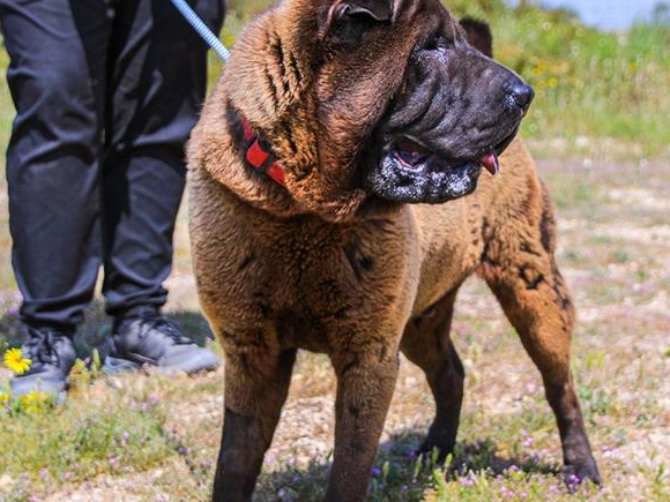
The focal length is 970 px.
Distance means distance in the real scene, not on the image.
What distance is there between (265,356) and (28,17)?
1816 millimetres

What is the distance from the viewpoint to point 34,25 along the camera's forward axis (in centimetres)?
356

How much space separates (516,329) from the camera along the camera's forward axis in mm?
3251

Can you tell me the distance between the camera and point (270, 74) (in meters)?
2.20

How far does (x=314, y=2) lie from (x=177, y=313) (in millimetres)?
2986

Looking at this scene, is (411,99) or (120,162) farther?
(120,162)

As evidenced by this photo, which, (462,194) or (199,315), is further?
(199,315)

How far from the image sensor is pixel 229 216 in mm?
2344

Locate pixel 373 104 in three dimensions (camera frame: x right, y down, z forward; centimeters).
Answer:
(9, -33, 216)

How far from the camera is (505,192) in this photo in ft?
10.1

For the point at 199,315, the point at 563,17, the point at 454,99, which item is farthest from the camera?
the point at 563,17

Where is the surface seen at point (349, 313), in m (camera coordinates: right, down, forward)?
(0.04, 0.15, 2.37)

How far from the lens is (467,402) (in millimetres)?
3883

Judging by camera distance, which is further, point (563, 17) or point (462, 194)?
point (563, 17)

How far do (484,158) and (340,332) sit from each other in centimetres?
56

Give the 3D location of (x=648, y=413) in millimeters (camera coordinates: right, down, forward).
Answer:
(1204, 625, 3699)

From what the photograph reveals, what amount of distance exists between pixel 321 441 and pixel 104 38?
5.73 ft

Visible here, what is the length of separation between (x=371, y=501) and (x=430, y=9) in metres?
1.59

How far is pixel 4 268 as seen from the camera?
572cm

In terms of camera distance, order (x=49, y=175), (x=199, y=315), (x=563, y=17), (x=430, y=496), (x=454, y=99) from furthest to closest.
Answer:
(x=563, y=17) > (x=199, y=315) > (x=49, y=175) > (x=430, y=496) > (x=454, y=99)

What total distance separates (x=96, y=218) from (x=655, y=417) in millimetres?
2313

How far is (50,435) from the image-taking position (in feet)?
10.7

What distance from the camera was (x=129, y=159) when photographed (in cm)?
409
